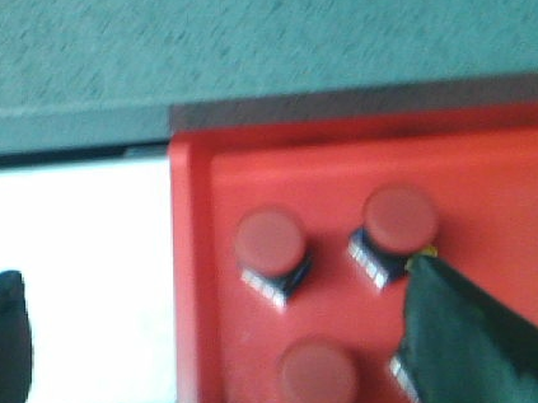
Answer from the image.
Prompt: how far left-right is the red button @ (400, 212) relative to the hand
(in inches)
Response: right 3.6 inches

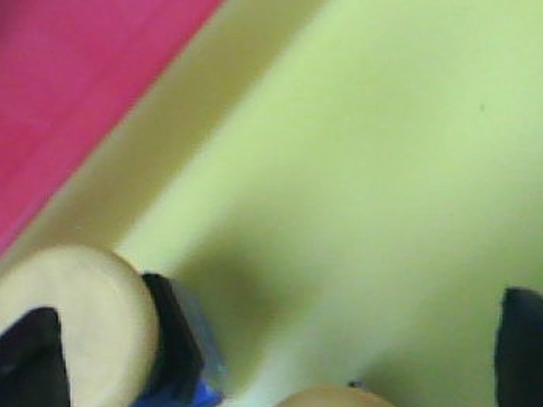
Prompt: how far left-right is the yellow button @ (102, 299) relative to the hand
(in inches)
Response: left 1.5 inches

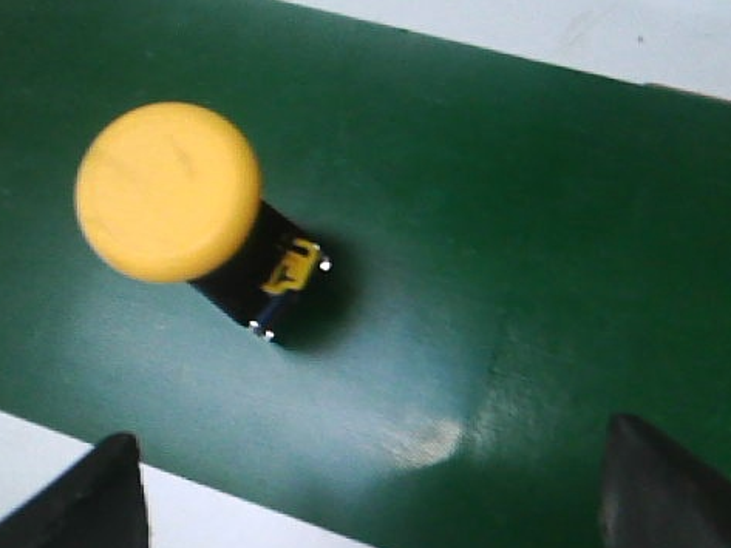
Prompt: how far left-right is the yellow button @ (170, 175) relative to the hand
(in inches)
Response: left 1.6 inches

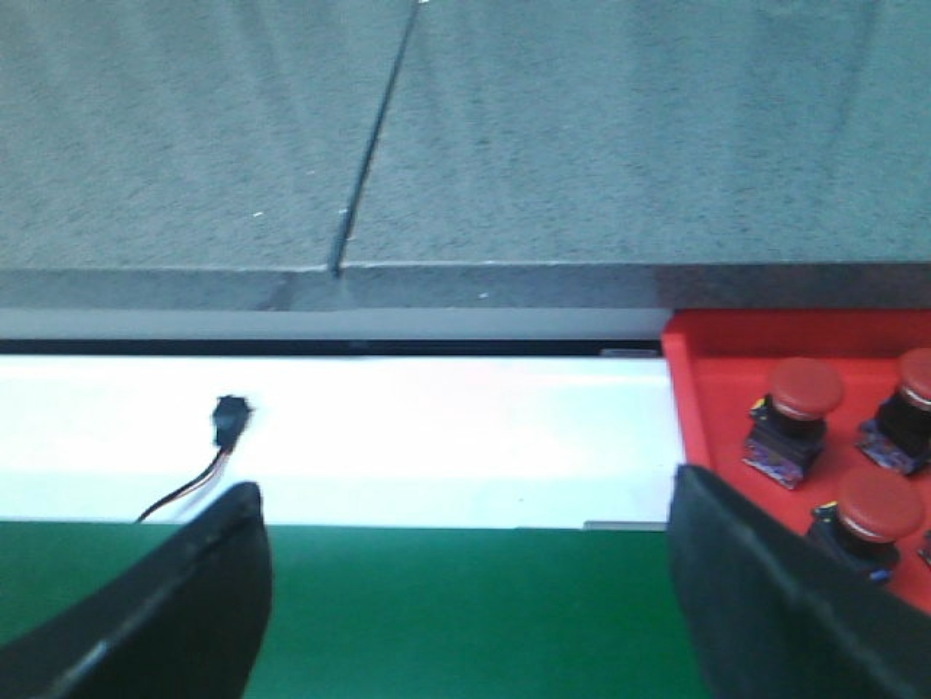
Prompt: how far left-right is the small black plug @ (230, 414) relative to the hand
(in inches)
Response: left 6.3 inches

